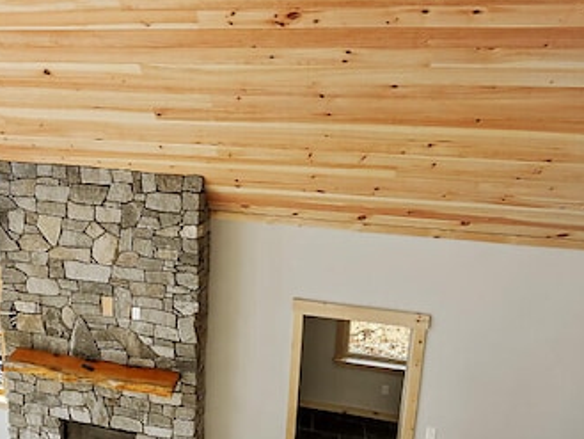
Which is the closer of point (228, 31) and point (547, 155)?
point (228, 31)

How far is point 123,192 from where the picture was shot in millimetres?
4430

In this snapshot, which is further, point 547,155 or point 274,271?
point 274,271

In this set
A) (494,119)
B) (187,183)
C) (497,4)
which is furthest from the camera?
(187,183)

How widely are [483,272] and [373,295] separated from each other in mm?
842

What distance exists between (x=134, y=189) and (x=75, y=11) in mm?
1914

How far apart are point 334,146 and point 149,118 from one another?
3.96 feet

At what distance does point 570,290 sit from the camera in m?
4.80

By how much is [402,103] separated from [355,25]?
2.29 feet

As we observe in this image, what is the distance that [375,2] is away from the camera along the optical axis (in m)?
2.58

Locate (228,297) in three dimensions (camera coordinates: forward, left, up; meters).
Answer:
(5.01, 0.57, -0.67)

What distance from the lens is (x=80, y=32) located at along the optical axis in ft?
9.32

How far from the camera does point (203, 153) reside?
400 centimetres

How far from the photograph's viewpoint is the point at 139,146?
13.1 ft

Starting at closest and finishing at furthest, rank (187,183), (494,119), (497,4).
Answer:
(497,4) < (494,119) < (187,183)

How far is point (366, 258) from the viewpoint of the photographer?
15.8ft

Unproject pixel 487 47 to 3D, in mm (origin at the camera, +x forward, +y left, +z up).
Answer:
(2835, -891, 813)

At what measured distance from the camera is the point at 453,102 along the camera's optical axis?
3.26 meters

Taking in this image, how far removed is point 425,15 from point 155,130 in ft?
6.18

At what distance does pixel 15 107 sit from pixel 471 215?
3363 mm

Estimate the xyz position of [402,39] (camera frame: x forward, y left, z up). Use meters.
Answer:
(2.80, -0.51, 0.86)

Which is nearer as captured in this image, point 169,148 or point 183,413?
point 169,148

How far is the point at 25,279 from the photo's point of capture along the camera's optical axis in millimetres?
4783
